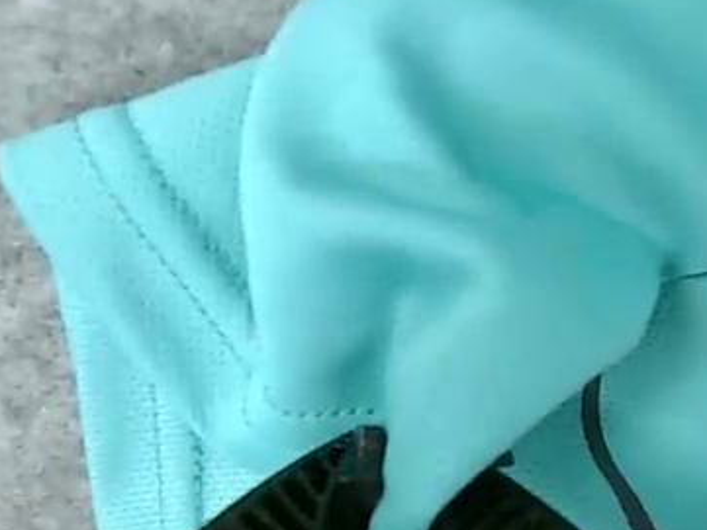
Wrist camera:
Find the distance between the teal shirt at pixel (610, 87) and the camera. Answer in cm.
About 11.9 cm.

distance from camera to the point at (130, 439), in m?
About 0.138 m.

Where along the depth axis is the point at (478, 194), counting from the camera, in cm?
About 12.0 cm.

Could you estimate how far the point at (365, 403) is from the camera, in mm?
About 129 mm.

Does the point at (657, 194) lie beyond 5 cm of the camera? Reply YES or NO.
YES.

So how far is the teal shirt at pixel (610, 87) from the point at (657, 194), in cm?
About 1.6 cm.

